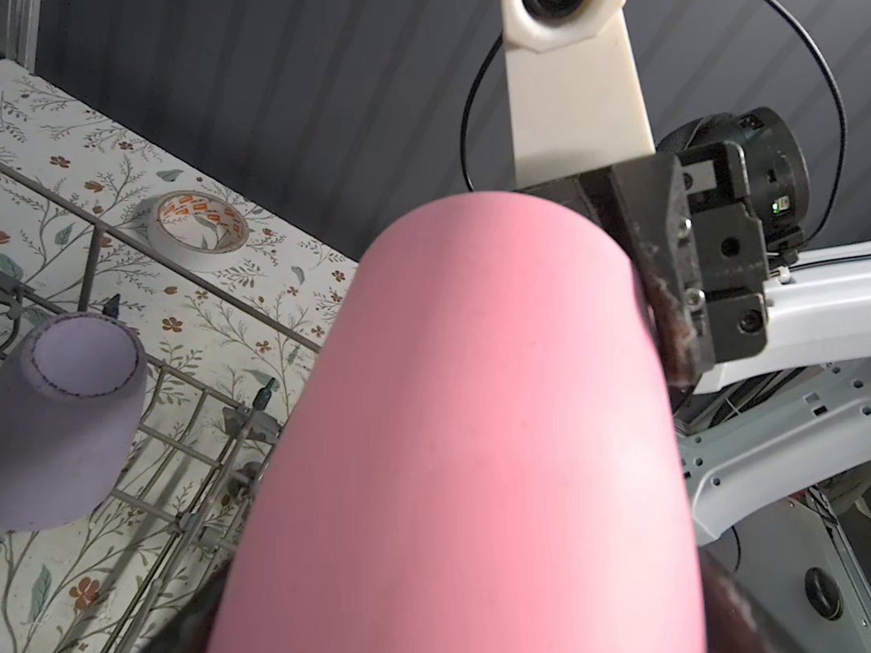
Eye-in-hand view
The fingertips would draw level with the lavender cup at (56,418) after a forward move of 137 millimetres.
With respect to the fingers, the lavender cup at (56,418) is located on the left.
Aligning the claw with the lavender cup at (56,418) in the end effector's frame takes 191 millimetres left and 81 millimetres down.
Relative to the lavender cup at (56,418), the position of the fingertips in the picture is lower.
